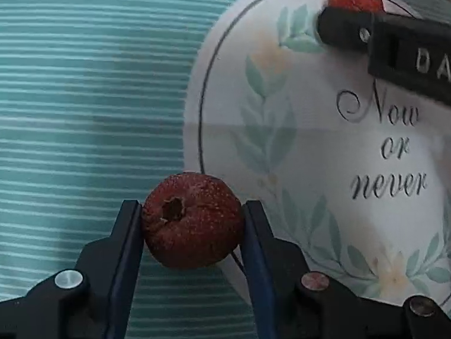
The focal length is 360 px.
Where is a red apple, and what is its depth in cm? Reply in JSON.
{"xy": [192, 217], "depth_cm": 10.7}
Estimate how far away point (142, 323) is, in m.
0.122
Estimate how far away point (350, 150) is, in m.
0.159
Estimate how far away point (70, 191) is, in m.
0.135
